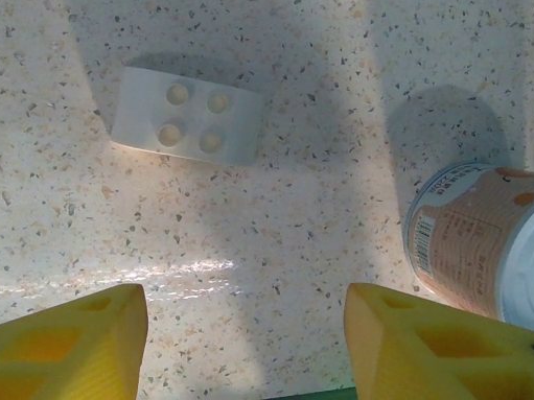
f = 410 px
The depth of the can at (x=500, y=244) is fifteen centimetres.
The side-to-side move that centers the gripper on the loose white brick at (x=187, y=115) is two centimetres left.
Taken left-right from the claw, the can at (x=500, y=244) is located ten centimetres right.
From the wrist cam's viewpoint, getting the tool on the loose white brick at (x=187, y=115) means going up.
